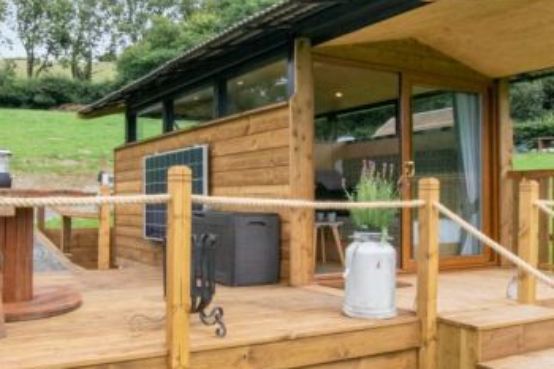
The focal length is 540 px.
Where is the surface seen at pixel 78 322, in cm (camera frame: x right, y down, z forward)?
(-110, 76, 285)

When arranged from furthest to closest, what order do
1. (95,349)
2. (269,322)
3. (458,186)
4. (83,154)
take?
(83,154), (458,186), (269,322), (95,349)

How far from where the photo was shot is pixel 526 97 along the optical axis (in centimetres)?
3001

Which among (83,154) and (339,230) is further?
(83,154)

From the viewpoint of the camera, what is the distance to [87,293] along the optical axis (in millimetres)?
3894

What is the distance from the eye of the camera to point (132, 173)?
756 cm

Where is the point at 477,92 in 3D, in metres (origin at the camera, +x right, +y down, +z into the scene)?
(2.07, -0.96, 5.99)

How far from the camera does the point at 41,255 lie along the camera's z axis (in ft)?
18.0

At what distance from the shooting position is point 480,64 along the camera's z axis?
5716 mm

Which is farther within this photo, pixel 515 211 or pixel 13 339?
pixel 515 211

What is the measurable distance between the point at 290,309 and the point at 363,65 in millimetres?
2631

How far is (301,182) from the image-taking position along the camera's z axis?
4.43 meters

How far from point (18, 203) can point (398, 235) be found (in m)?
3.82

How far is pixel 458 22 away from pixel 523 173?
7.03 ft

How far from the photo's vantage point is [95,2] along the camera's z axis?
3700 cm

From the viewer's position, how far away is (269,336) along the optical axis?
265 cm

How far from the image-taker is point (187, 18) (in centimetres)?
3654

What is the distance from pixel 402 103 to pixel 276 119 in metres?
1.45

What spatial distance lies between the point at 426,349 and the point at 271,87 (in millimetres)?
2681

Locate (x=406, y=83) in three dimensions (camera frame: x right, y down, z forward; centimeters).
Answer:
(120, -96, 537)

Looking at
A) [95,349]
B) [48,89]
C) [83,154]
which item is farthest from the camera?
[48,89]

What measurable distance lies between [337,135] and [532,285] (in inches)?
129

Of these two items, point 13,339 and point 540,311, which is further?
point 540,311
